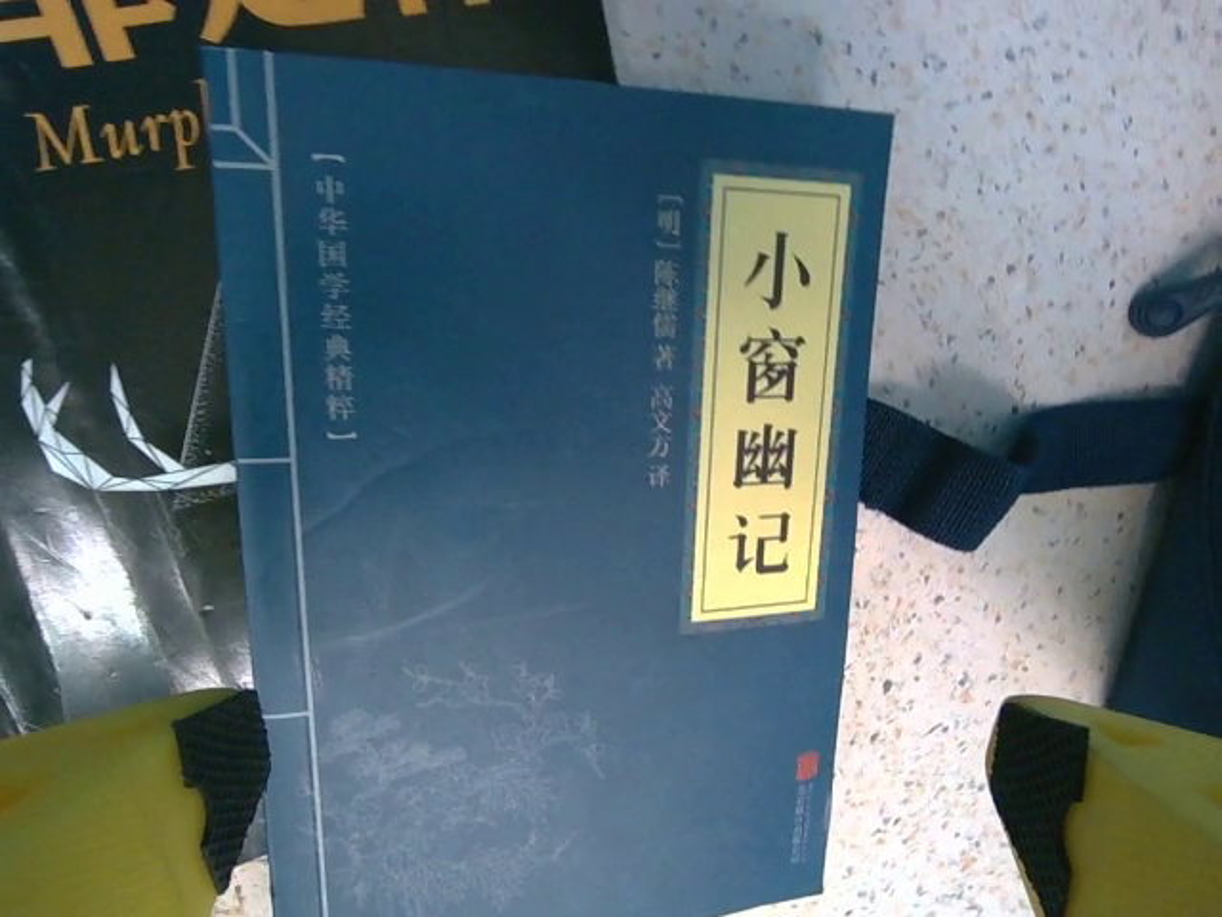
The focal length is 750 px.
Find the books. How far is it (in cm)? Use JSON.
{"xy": [535, 516], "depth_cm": 14.4}
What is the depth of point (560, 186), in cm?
13.2
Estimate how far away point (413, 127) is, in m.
0.123
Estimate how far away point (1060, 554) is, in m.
0.221
